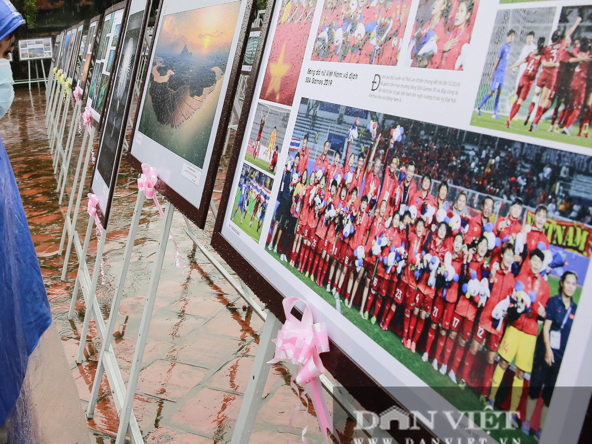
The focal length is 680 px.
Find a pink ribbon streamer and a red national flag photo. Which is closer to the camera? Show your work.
Pink ribbon streamer: pixel (305, 354), depth ≈ 115.2 cm
Red national flag photo: pixel (291, 31), depth ≈ 146.7 cm
Comparison: 115.2 < 146.7
Closer: pink ribbon streamer
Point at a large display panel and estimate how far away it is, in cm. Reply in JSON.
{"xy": [195, 77], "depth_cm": 206.2}
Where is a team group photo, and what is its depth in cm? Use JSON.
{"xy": [439, 248], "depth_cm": 98.4}
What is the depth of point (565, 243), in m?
0.85
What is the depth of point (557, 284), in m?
0.85
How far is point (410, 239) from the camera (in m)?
1.03
